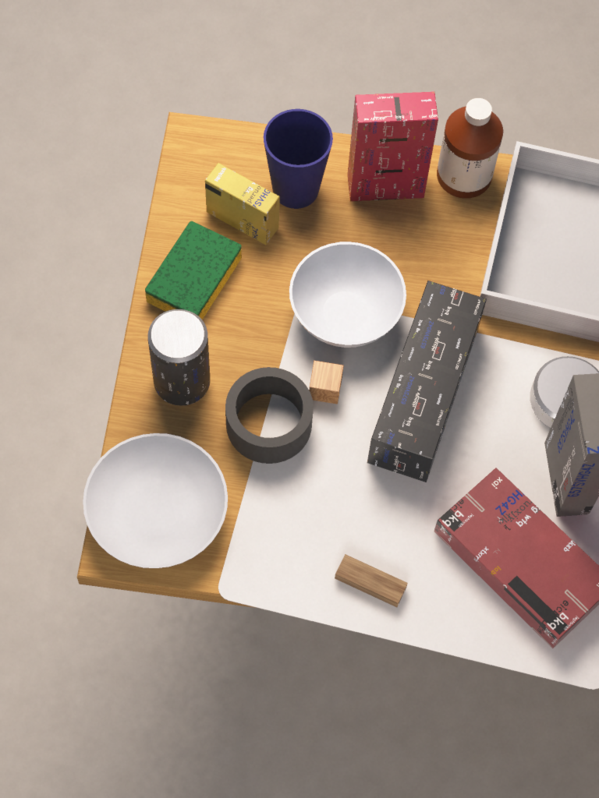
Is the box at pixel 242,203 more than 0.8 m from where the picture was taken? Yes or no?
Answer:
Yes
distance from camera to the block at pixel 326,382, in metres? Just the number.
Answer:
1.83
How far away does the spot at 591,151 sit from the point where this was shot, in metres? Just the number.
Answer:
2.90
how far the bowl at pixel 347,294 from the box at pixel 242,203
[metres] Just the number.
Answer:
0.17
